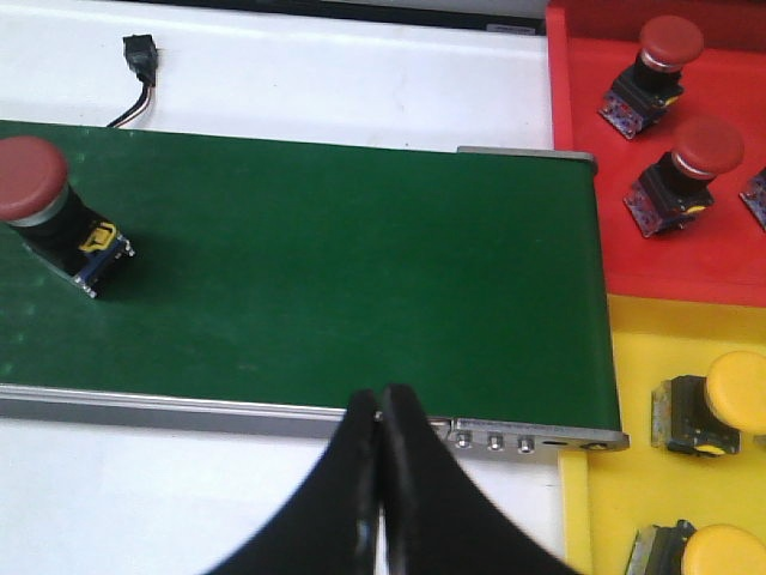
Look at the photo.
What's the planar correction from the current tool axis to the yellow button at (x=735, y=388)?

Move the gripper 0.155 m right and 0.070 m down.

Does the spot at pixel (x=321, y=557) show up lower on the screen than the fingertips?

Yes.

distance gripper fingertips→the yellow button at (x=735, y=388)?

That's about 0.216 m.

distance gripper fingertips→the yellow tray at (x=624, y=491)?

That's about 0.252 m.

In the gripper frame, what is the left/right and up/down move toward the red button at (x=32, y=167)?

To line the gripper up with the red button at (x=32, y=167) in its own frame, it should move 0.139 m left and 0.029 m up.

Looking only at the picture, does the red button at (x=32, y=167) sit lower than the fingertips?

No.

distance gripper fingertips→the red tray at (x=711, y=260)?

That's about 0.337 m.

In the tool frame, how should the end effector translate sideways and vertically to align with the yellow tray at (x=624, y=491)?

Aligning the claw with the yellow tray at (x=624, y=491) in gripper coordinates takes 0.127 m right and 0.149 m down.

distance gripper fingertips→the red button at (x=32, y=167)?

That's about 0.194 m.

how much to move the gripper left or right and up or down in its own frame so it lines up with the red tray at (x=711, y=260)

To line the gripper up with the red tray at (x=711, y=260) in its own frame, it should move 0.207 m right and 0.054 m down.

